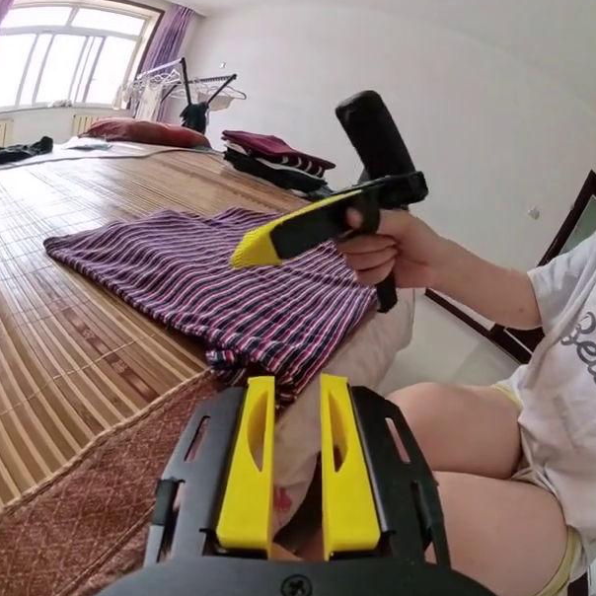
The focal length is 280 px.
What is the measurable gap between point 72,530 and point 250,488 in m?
0.11

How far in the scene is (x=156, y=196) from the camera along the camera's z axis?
587 millimetres

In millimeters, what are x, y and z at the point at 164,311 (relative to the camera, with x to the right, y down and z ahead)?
(-123, 7, 242)

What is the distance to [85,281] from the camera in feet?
0.82

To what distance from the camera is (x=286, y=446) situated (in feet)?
0.61

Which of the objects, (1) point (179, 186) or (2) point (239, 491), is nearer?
(2) point (239, 491)

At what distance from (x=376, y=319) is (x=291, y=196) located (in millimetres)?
651

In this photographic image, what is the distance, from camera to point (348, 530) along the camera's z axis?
1.99 inches

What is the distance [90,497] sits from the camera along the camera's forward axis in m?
0.09

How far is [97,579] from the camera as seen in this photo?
0.191 ft

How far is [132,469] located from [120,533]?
0.04 m

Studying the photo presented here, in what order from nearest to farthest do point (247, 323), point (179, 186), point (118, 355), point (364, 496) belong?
point (364, 496) → point (118, 355) → point (247, 323) → point (179, 186)

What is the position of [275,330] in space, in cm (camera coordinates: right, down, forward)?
(-2.2, 3.0, 26.9)

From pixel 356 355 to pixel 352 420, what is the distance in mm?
252

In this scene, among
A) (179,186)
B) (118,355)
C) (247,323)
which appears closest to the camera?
(118,355)

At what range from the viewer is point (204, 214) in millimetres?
570

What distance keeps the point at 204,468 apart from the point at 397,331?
19.82 inches

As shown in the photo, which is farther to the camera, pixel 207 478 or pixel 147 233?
pixel 147 233

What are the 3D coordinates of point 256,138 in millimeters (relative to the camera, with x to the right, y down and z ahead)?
(-159, -642, 1042)

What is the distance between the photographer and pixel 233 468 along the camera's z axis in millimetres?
69

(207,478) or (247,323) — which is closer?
(207,478)

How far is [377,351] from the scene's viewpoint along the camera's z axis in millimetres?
385

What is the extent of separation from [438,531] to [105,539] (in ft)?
0.48
